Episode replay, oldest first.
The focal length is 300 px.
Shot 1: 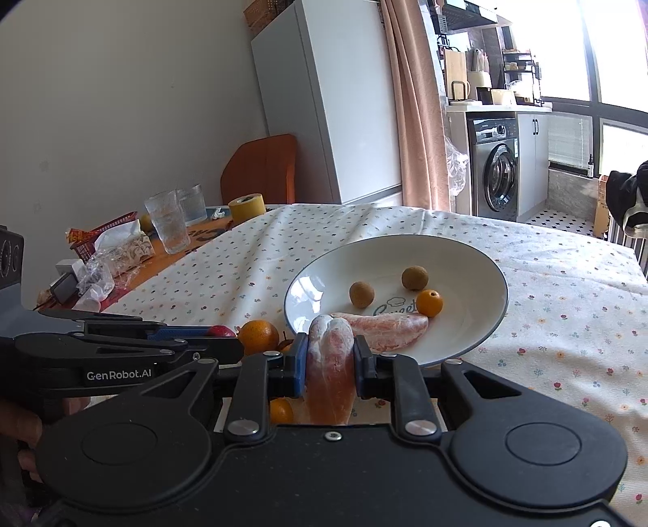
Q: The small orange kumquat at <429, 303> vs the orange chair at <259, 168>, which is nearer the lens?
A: small orange kumquat
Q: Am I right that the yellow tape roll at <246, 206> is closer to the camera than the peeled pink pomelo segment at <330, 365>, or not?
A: no
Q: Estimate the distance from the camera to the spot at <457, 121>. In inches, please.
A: 53.5
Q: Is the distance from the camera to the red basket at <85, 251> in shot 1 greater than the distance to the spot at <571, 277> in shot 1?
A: yes
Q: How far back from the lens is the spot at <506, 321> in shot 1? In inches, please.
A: 9.8
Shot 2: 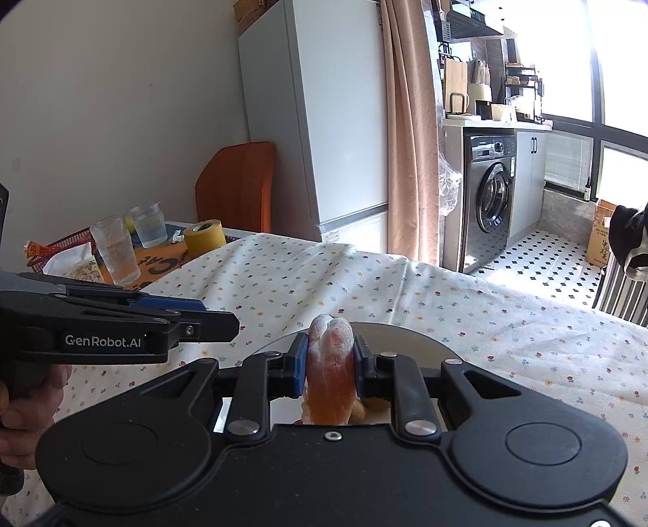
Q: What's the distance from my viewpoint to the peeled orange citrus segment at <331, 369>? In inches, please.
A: 4.4
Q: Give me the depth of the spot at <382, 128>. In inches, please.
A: 41.2
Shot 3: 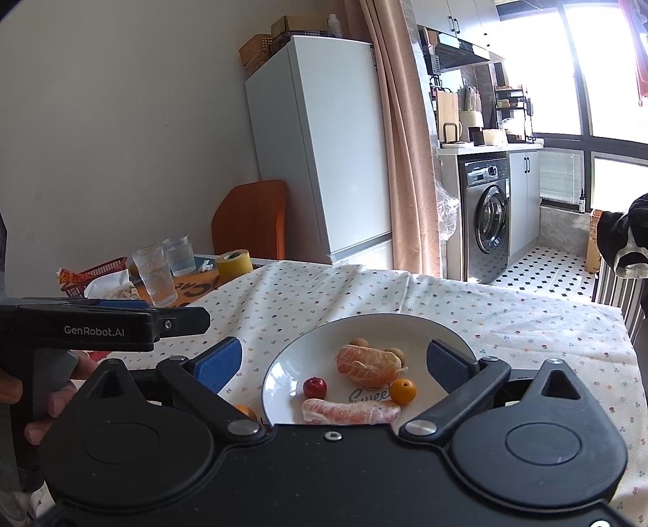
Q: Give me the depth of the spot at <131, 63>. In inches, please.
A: 37.3
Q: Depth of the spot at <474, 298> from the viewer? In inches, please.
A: 16.7
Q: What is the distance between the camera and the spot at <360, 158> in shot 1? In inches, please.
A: 43.7
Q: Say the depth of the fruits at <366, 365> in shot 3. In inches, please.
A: 11.5
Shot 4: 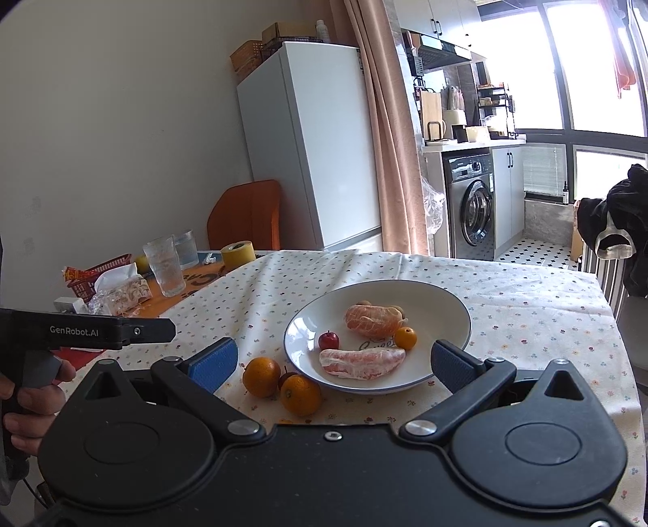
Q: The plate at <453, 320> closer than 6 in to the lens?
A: no
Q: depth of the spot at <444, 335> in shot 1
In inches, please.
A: 9.5
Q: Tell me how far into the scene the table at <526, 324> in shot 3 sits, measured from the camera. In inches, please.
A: 13.2
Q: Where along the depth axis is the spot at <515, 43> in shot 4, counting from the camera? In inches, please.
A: 69.0
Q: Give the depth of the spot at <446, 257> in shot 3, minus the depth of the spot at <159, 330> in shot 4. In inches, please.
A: 53.4
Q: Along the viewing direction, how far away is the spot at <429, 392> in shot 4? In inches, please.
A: 10.3
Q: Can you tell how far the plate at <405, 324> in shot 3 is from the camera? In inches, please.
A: 13.4
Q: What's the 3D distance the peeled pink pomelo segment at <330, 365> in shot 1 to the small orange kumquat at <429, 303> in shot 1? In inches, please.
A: 6.9
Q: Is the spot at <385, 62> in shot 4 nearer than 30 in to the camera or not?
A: no
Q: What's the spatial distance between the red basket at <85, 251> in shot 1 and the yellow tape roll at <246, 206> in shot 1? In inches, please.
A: 19.1
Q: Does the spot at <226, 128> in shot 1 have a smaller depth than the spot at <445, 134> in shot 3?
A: yes
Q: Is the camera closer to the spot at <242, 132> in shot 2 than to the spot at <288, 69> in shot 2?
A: no
